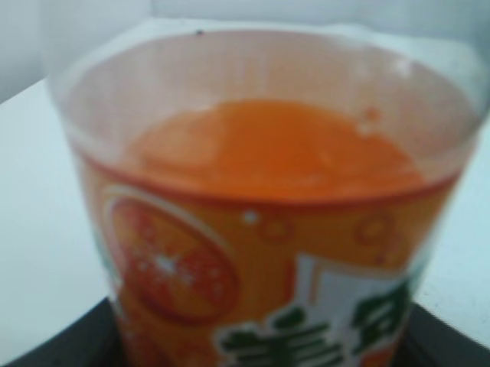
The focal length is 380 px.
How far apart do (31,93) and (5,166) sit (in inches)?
5.02

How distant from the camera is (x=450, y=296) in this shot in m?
0.204

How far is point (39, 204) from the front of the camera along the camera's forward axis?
26.0 centimetres

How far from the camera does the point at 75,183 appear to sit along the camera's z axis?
27.3 centimetres

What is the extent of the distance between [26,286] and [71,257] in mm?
26

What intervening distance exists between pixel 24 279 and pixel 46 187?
82mm

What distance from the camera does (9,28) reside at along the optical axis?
432mm

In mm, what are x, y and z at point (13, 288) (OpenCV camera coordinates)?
(-125, 64, 205)

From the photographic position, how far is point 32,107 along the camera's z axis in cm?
36.8

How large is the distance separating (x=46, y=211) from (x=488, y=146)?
340 mm

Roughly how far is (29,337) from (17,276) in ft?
0.141

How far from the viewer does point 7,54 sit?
17.09 inches

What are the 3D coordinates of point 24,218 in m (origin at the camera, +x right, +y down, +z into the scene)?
(-0.144, 0.031, 0.248)

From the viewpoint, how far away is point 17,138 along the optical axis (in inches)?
12.78

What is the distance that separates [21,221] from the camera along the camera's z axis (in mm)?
246

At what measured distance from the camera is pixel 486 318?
7.60 inches

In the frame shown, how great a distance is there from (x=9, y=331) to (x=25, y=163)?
0.150m

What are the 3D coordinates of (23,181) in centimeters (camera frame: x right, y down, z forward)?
(-16.2, 0.8, 27.8)
